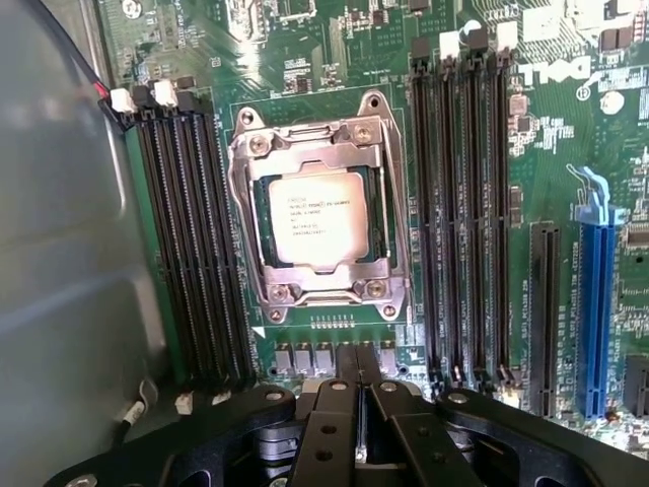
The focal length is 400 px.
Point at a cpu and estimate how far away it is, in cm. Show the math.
Pixel: (317, 217)
Edges: (314, 173), (324, 272)
Size in the image = √((324 − 314)² + (272 − 173)²) = 100 px
True size ≈ 4.5 cm
Distance = focal length × true size ÷ size in the image = 400 × 4.5 ÷ 100 = 18.0 cm
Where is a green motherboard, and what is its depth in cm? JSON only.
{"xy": [303, 50], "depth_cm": 17.0}
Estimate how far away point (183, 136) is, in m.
0.183
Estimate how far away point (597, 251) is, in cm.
16.1
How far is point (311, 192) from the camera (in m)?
0.176
